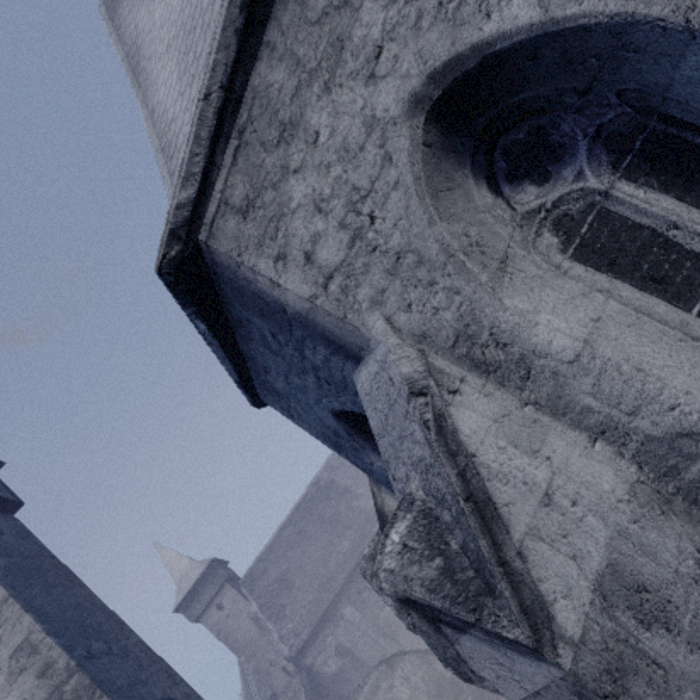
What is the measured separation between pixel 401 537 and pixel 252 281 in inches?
73.6

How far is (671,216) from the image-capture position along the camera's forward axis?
9.66 ft

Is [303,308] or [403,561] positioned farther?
[303,308]

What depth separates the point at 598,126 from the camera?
2.98 metres

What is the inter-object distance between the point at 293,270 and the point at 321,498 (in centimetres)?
3804

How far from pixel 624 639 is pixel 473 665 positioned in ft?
2.05

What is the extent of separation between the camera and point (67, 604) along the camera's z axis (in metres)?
10.9

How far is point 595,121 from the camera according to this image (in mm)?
2983

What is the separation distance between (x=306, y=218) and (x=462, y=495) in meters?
1.75

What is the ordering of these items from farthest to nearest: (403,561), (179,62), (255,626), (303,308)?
(255,626)
(179,62)
(303,308)
(403,561)

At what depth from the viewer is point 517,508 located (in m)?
2.49

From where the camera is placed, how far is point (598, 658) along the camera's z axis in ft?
7.04

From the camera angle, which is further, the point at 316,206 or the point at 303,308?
the point at 303,308

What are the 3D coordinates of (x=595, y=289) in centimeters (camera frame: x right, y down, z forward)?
(127, -32, 297)

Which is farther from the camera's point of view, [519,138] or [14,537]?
[14,537]

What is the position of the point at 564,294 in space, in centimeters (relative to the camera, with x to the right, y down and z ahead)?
(110, -29, 293)

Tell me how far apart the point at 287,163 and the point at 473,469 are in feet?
6.49

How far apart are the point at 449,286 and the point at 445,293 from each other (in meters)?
0.04

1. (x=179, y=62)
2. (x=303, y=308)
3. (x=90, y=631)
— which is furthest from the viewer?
(x=90, y=631)

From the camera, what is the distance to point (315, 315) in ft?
11.0

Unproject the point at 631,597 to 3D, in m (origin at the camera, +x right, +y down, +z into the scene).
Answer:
(1.16, 1.03, 2.35)

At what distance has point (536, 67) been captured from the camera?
2.77 metres

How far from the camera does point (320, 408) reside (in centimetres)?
479
